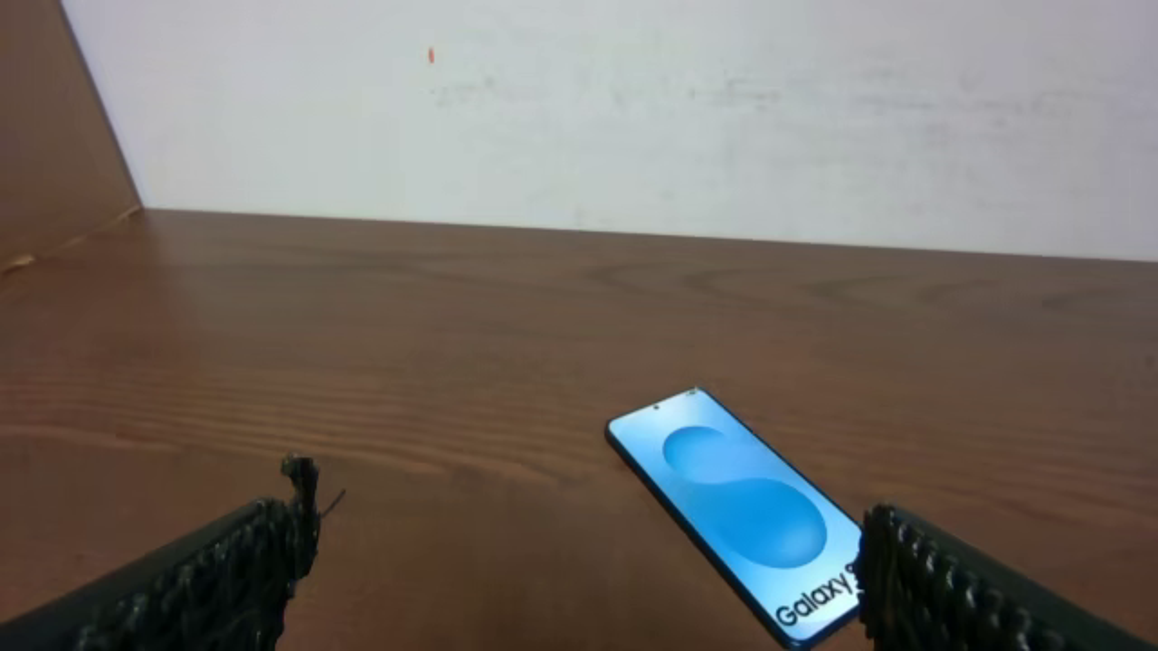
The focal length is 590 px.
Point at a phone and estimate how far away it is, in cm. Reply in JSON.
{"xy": [769, 530], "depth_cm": 28.5}
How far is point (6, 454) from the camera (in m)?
0.32
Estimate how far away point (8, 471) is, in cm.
31.4
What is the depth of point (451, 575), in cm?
26.7
